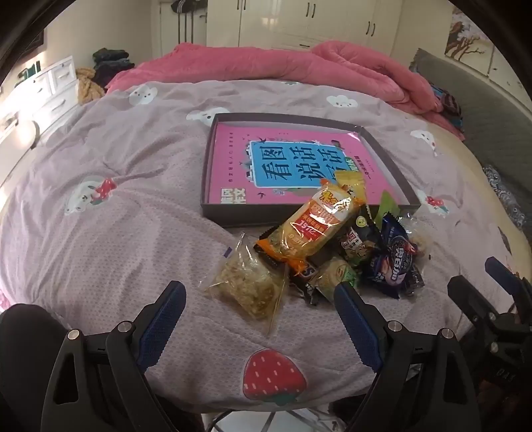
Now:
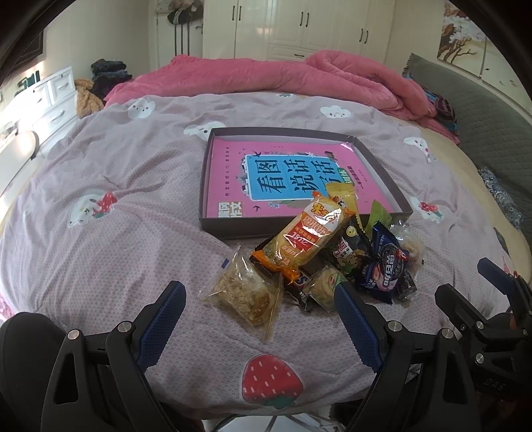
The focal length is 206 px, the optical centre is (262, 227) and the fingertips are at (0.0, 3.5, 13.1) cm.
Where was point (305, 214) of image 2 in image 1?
[313, 201]
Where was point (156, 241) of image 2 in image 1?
[155, 228]
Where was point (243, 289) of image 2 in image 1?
[246, 280]
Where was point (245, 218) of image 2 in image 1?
[249, 205]
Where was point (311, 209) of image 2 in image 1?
[319, 197]
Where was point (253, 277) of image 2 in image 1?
[257, 268]
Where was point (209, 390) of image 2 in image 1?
[209, 386]
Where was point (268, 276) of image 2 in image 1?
[273, 266]
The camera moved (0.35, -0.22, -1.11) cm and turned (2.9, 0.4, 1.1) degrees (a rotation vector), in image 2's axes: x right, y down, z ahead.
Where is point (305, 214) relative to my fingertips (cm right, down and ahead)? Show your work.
Same point in image 1: (313, 201)
Lens distortion: small
Corrected for the turn = (313, 201) rotated by (-2.9, -0.4, -1.1) degrees = (311, 211)
Disparity in x = 311 - 305 = 6 px, too small to triangulate
Depth by eye ≈ 19.5 cm
Right of the camera = (x - centre x) * depth / focal length = (305 - 262) * 19.5 / 206 = 4.1 cm
Down from the camera = (y - centre y) * depth / focal length = (214 - 227) * 19.5 / 206 = -1.2 cm
From the fingertips = (right, down, depth) - fingertips = (4.1, -1.2, 19.5) - (0.0, 3.5, 13.1) = (4.1, -4.7, 6.4) cm
If I closed now, would that point be between the fingertips? no
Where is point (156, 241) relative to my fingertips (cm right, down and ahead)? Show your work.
Same point in image 1: (155, 228)
Lens distortion: too large to triangulate
Depth by eye ≈ 20.8 cm
Right of the camera ≈ -11.8 cm
Down from the camera ≈ 1.5 cm
From the fingertips = (right, down, depth) - fingertips = (-11.8, 1.5, 20.8) - (0.0, 3.5, 13.1) = (-11.8, -2.0, 7.7) cm
If I closed now, would that point be between the fingertips? no
